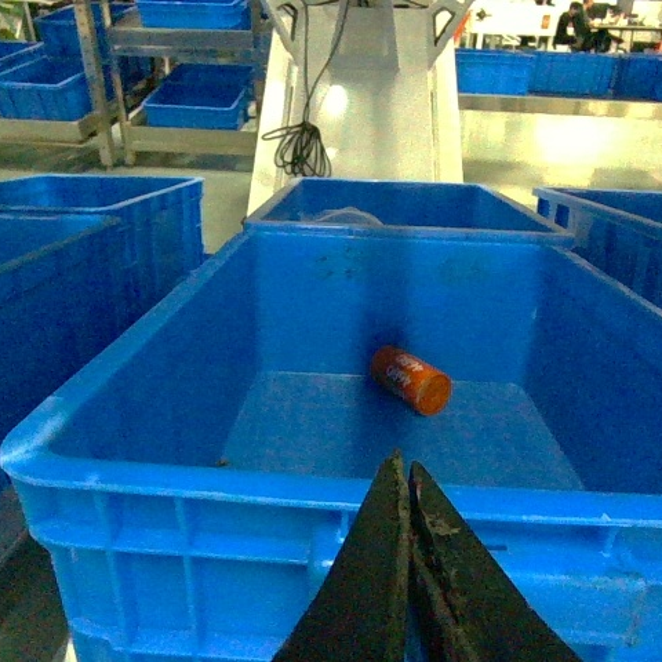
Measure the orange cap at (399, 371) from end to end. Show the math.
Real size: about 8.9 cm
Edge pixels: (374, 354), (445, 402)
Size in pixels = sqrt((445 - 374)^2 + (402 - 354)^2) = 86 px
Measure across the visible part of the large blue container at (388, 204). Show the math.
Real size: about 35.8 cm
Edge pixels: (275, 195), (539, 216)
Size in pixels = sqrt((539 - 275)^2 + (216 - 195)^2) = 265 px
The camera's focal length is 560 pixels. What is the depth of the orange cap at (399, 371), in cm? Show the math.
Distance = focal length * real size / size in pixels = 560 * 8.9 / 86 = 58.0 cm
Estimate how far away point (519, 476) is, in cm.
45.9
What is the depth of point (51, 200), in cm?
103.0
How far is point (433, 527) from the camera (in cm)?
7.4
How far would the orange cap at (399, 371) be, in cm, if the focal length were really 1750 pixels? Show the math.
Distance = focal length * real size / size in pixels = 1750 * 8.9 / 86 = 181.1 cm
